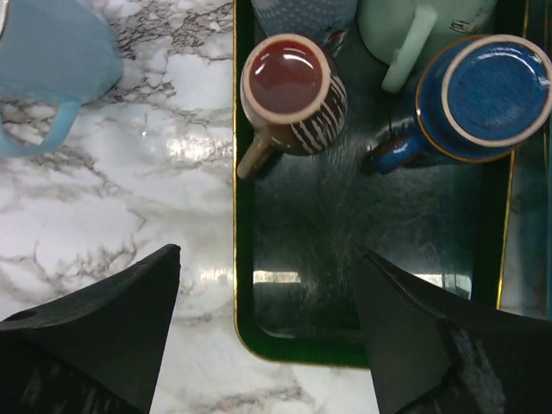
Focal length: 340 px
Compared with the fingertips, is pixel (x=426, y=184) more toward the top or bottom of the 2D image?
Top

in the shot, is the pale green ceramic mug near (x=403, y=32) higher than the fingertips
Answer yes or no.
Yes

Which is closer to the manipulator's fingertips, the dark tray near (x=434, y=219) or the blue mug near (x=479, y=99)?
The blue mug

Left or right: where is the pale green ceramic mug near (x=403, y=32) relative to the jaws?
Right

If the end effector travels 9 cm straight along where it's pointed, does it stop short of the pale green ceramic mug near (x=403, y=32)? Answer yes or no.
Yes

